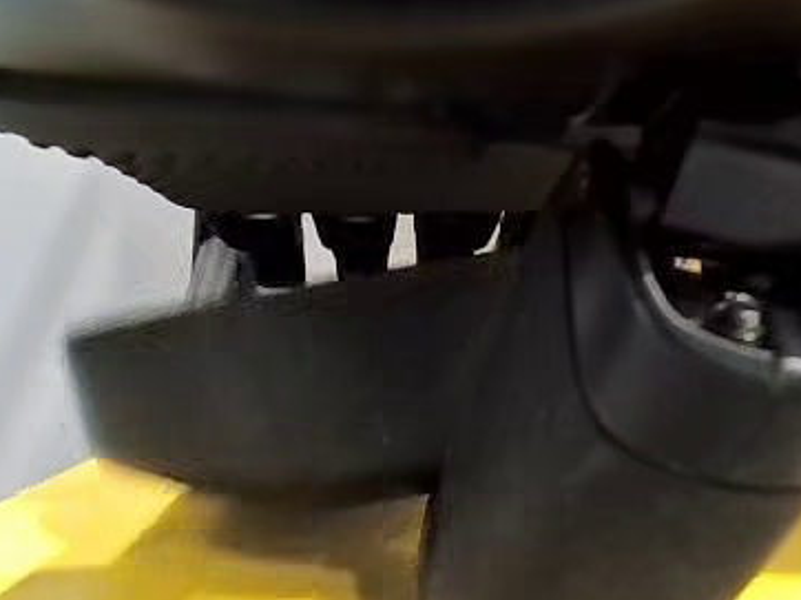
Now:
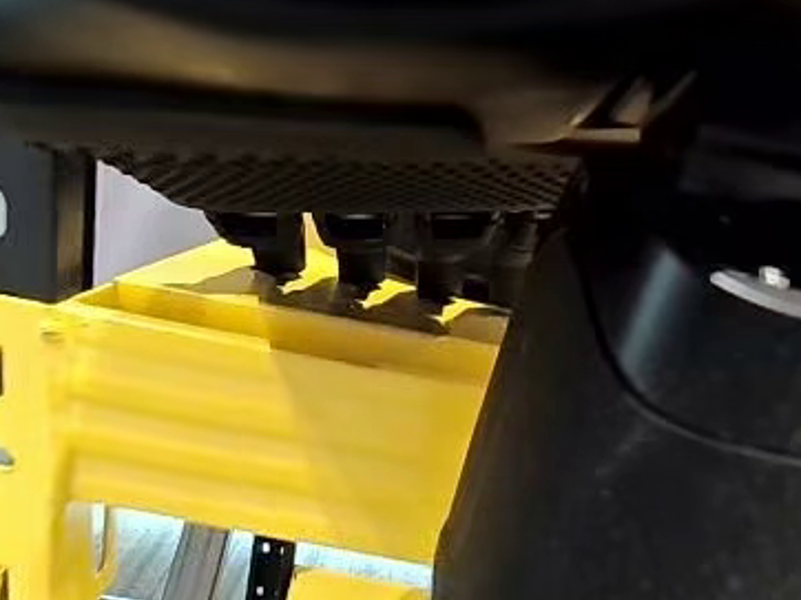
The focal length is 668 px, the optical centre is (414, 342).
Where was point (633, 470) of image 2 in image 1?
on the gripper
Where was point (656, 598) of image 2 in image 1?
on the gripper
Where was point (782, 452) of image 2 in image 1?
on the gripper
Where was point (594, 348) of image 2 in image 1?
on the gripper
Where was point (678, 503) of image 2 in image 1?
on the gripper
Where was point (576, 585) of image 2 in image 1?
on the gripper
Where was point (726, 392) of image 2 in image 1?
on the gripper
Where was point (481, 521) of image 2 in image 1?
on the gripper
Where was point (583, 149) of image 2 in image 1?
on the gripper
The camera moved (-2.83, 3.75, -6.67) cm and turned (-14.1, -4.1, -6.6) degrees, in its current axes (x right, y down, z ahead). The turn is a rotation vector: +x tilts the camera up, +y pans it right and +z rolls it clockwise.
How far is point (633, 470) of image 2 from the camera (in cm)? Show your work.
In image 1: it moves with the camera, so can't triangulate
Depth by eye ≈ 6.9 cm
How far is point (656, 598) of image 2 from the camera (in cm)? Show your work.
In image 1: it moves with the camera, so can't triangulate
Depth by eye ≈ 7.2 cm
